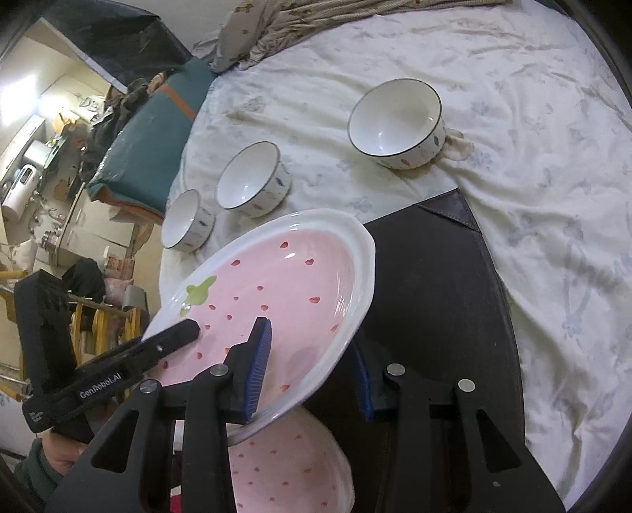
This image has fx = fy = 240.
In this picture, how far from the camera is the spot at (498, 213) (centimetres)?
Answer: The depth is 16.3 cm.
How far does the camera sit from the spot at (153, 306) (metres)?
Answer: About 1.421 m.
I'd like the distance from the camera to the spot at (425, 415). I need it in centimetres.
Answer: I'd estimate 5.0 cm.
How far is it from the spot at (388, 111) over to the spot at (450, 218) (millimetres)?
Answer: approx 158 mm
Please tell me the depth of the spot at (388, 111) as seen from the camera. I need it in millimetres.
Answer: It's 248 mm away.
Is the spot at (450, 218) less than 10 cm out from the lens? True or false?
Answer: False.
